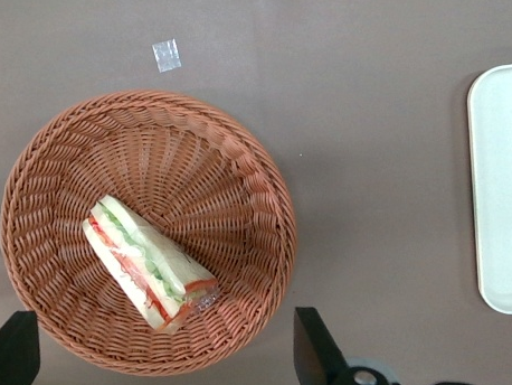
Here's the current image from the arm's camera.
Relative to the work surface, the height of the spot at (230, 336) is 5.3 cm.
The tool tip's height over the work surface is 31.7 cm.
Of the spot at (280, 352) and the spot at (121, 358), the spot at (280, 352) is lower.
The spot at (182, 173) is 1.5 cm above the work surface.
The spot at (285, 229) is 5.8 cm above the work surface.
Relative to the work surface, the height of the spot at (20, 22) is 0.0 cm.
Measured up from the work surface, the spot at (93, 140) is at 1.7 cm.
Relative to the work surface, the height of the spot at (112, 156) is 1.6 cm.
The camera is 47.1 cm above the work surface.
